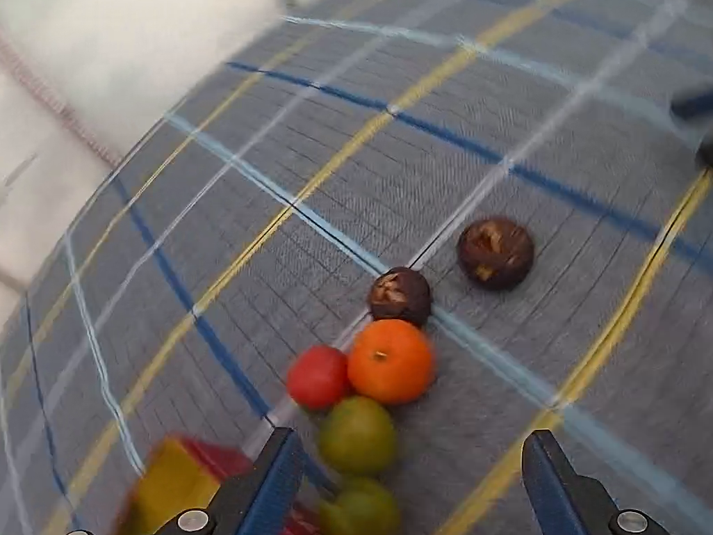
Prompt: If a scanner swept across the photo starting from its right edge, which would it reach first, the red tomato at pixel 317,385 or the brown fruit at pixel 495,246?
Response: The brown fruit

Prompt: Starting at the middle of the photo, does the path to the brown fruit at pixel 495,246 head away from or towards the left border?
Response: Away from

Prompt: Reading the picture as a north-up map, is the brown fruit at pixel 495,246 further north than the red tomato at pixel 317,385?
Response: Yes

